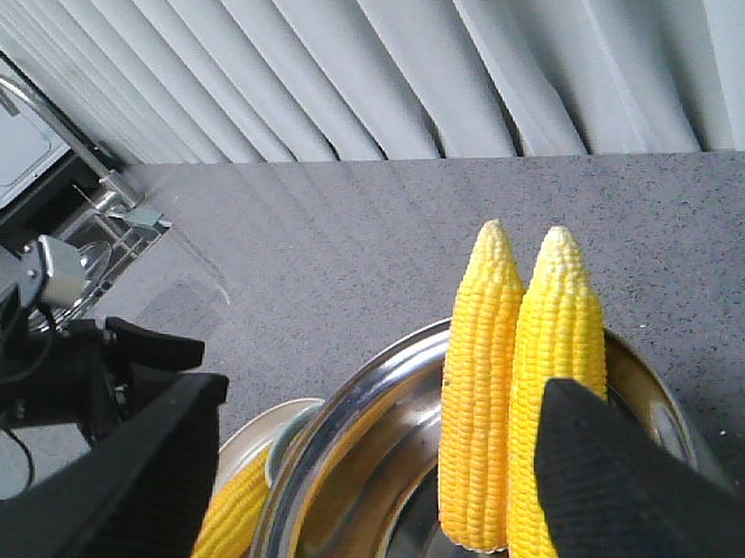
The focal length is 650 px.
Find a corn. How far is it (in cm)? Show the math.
Position in the image: (482, 331)
Edges: (468, 548), (490, 222)
Apparent size = √((490 − 468)² + (548 − 222)²) = 327 px
Real size ≈ 17.7 cm
Distance from the camera = focal length × real size / apparent size = 650 × 17.7 / 327 = 35.2 cm
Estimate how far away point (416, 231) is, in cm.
76.8
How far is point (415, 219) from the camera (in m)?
0.79
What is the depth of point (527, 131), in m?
0.72
